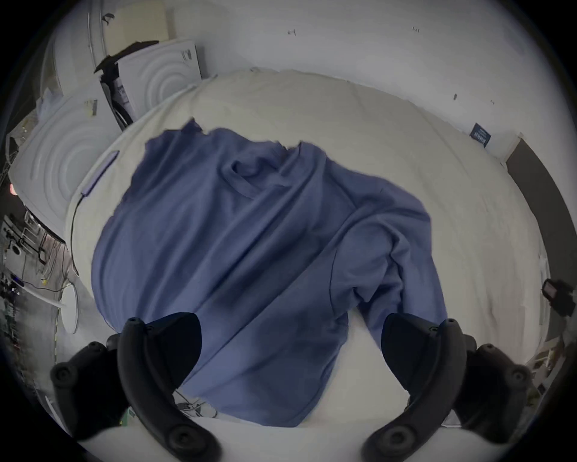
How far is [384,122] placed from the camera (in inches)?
11.68

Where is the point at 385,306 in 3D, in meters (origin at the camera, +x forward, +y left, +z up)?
(0.138, -0.092, -0.072)

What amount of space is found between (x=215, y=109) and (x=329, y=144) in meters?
0.262

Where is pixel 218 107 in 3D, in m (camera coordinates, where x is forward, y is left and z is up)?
(0.293, 0.157, 0.274)

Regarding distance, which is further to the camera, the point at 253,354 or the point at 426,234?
the point at 426,234

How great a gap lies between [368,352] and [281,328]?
0.088 metres

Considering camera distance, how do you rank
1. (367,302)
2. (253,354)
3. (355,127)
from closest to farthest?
(253,354) → (367,302) → (355,127)

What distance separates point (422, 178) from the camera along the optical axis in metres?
0.218

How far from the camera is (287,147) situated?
22.7cm

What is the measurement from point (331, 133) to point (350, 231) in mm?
187

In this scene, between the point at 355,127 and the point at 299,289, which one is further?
the point at 355,127

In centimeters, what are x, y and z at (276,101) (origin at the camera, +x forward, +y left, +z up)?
(31.0, 2.9, 29.2)

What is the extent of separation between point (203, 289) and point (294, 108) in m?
0.353

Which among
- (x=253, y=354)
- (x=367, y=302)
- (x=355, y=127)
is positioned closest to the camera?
(x=253, y=354)

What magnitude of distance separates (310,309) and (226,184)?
0.156m

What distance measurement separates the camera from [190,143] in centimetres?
20.8

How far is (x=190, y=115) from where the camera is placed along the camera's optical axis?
0.924 feet

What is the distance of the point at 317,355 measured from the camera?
120 mm

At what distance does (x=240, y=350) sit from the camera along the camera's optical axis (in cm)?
11.8

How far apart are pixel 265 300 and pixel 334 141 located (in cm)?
24.4

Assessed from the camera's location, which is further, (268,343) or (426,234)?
(426,234)

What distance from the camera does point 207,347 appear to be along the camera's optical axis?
116mm

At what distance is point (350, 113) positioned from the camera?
0.297 meters
